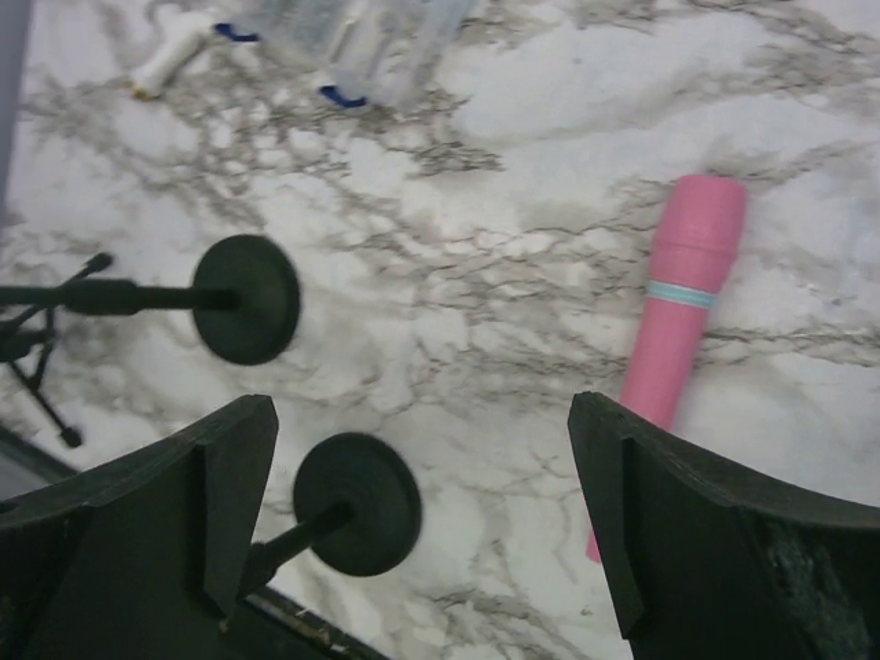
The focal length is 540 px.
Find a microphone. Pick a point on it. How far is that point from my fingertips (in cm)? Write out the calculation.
Where the fingertips would meet: pixel (421, 404), depth ~ 14.9 cm
Microphone: pixel (697, 234), depth ~ 28.8 cm
Ahead = object depth - fingertip depth = 28.8 - 14.9 = 13.9 cm
Right of the fingertips ~ 14.2 cm
Down from the fingertips ~ -7.2 cm
Distance = sqrt(ahead**2 + right**2 + down**2) = sqrt(13.9**2 + 14.2**2 + (-7.2)**2) = 21.1 cm
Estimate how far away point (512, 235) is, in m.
0.368
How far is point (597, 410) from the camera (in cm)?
12.4
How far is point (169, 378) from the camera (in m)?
0.497
